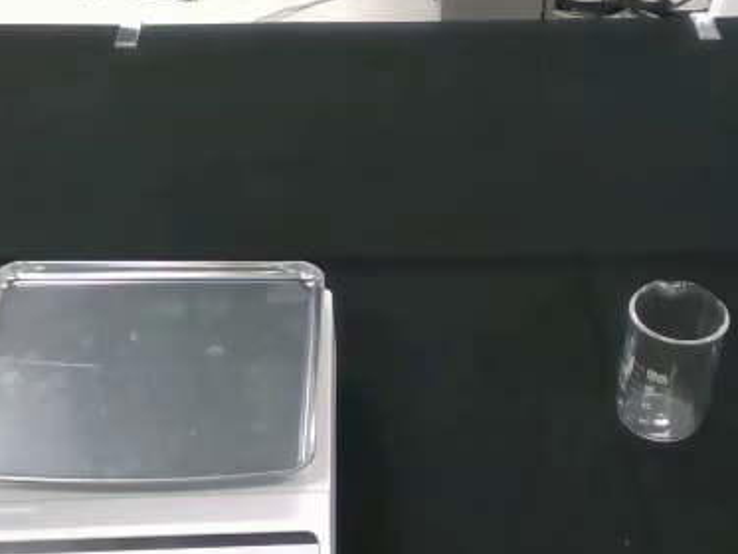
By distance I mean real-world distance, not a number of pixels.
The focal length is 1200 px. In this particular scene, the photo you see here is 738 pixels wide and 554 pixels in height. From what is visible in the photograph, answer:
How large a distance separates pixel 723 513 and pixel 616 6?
192.4 cm

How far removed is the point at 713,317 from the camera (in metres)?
0.66

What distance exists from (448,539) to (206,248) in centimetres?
29.1

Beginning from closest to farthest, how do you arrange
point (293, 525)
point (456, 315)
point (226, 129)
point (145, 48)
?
point (293, 525) < point (456, 315) < point (226, 129) < point (145, 48)

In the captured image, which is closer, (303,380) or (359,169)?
(303,380)

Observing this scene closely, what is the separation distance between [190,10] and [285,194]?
1692mm

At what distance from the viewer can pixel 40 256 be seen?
815mm

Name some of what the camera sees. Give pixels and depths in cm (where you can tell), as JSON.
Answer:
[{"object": "scale", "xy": [129, 507], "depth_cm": 57.1}, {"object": "beaker", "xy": [673, 361]}]

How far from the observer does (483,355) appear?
2.422 feet

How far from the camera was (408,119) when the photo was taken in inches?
37.41

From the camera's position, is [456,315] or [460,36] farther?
[460,36]

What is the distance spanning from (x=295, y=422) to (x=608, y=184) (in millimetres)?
379

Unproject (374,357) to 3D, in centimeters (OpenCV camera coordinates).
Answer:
(0.4, 4.9, 73.7)

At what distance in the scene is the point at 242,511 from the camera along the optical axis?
56.8 cm

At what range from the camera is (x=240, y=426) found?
593 millimetres

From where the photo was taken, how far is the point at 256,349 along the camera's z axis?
0.64 m

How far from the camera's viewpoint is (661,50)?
1.04 meters

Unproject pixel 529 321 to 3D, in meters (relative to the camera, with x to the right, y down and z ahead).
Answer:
(0.102, 0.028, 0.762)
